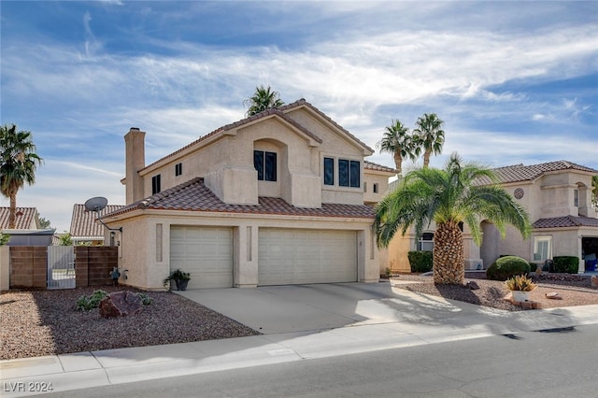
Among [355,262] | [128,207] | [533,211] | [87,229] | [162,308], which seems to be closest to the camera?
[162,308]

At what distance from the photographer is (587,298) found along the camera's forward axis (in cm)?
2081

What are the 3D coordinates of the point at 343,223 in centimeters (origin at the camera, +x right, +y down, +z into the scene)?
(185, 103, 2261)

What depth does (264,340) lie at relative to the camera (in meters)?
11.9

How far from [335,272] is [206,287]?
19.4 feet

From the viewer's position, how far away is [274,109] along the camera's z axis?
2194 centimetres

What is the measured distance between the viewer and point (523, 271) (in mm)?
26719

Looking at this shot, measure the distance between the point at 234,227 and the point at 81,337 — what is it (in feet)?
30.5

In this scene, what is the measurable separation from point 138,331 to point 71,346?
162cm

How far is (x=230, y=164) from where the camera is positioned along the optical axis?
68.6ft

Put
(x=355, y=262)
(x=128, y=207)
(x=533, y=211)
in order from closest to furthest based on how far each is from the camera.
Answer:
(x=128, y=207), (x=355, y=262), (x=533, y=211)

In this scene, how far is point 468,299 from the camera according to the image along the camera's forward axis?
18734 mm

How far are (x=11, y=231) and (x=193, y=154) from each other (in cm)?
795

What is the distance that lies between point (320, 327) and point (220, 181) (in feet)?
28.9

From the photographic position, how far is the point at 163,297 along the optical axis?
16.7 metres

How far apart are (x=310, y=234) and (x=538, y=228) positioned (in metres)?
18.7

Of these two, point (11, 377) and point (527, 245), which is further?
point (527, 245)

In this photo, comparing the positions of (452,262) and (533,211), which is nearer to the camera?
(452,262)

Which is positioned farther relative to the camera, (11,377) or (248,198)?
(248,198)

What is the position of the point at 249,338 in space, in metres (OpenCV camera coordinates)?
(-1.09, 3.11, 12.12)

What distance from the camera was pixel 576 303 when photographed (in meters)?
19.5

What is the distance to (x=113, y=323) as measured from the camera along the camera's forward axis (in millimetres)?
12656

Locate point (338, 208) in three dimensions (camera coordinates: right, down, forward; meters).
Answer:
(1.70, 0.42, 23.27)
